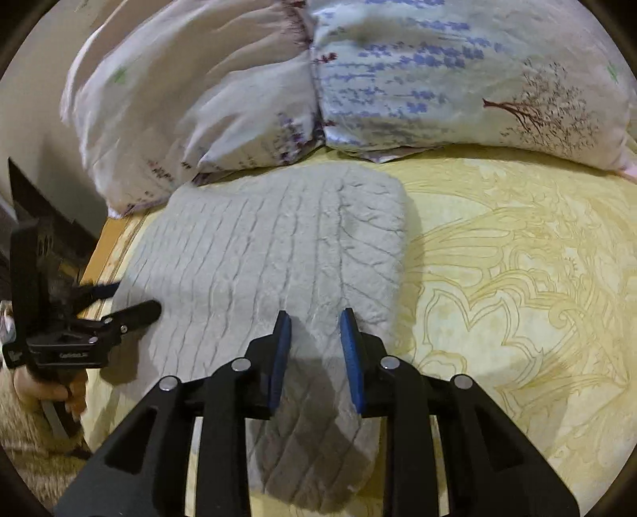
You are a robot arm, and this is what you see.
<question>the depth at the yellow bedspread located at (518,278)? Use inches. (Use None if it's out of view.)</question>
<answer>4.7 inches</answer>
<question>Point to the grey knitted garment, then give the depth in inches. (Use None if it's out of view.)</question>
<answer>(279,255), 5.6 inches</answer>
